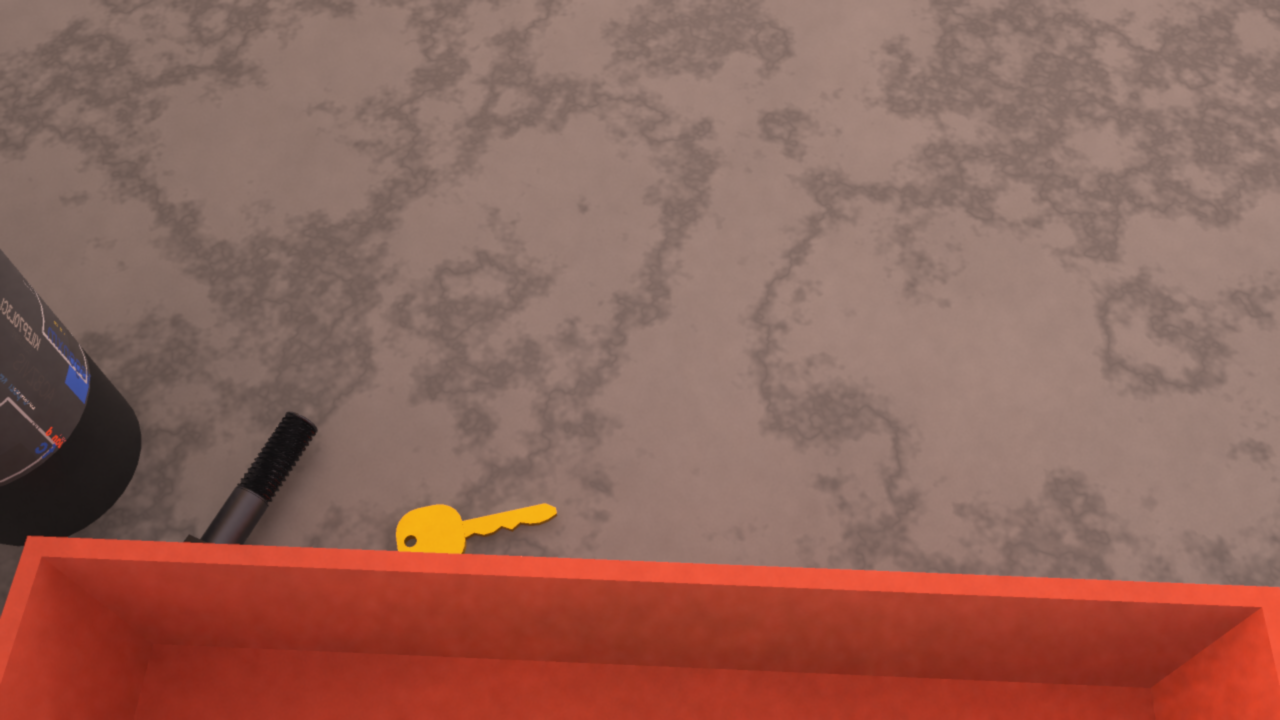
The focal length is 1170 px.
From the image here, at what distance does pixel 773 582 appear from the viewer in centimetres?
27.7

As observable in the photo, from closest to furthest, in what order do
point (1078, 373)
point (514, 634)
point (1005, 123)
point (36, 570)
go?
1. point (36, 570)
2. point (514, 634)
3. point (1078, 373)
4. point (1005, 123)

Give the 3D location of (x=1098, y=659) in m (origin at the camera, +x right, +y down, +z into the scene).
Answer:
(0.123, 0.080, 0.313)

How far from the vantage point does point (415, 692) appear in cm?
33.7

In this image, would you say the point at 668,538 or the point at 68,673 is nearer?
the point at 68,673

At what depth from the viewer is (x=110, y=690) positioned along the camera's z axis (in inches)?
12.60

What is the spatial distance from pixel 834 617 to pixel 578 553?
3.76 inches

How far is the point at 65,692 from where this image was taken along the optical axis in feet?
0.973

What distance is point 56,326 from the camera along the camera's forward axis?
33.3cm

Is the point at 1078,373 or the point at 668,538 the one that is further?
the point at 1078,373

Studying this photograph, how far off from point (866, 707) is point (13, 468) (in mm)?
250

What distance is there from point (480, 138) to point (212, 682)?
0.711ft

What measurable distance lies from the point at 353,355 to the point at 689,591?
0.169 m

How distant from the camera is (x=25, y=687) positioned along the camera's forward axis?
0.278 metres

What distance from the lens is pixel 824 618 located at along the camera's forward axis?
0.295 meters

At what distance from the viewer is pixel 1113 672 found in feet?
1.059

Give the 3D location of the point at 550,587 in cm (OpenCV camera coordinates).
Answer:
(-2.2, 5.5, 28.5)
